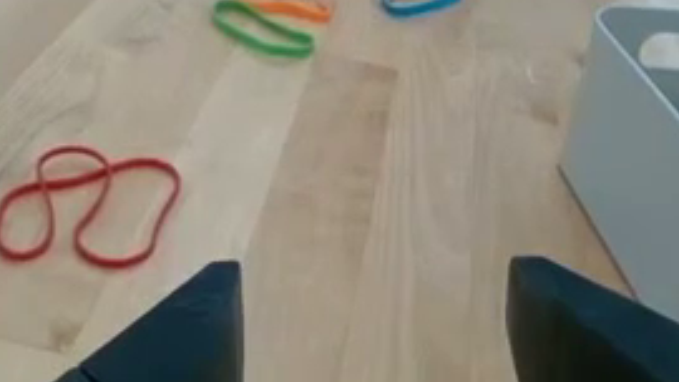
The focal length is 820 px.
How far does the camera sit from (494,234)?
37.1 cm

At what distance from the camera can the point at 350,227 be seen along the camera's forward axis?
1.170 ft

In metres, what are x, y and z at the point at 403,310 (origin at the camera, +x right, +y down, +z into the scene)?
(0.024, 0.046, 0.324)

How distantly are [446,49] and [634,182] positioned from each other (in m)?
0.184

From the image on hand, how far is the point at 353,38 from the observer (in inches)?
19.41

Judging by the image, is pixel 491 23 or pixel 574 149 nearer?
pixel 574 149

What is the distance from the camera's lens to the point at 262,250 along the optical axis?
33.6 cm

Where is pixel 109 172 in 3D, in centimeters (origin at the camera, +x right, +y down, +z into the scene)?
(-10.2, -0.9, 35.7)

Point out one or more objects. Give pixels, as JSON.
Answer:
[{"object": "red band", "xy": [106, 172]}]

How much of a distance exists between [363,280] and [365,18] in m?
0.232

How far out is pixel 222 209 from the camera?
0.351 m

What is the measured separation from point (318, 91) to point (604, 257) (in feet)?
0.549

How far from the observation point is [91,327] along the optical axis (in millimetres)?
290

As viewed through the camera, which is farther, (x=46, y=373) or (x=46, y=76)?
(x=46, y=76)

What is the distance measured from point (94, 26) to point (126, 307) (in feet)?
0.702

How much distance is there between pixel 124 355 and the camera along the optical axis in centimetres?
7.7

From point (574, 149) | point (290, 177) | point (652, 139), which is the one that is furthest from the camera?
point (574, 149)

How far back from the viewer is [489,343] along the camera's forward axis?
0.318 m
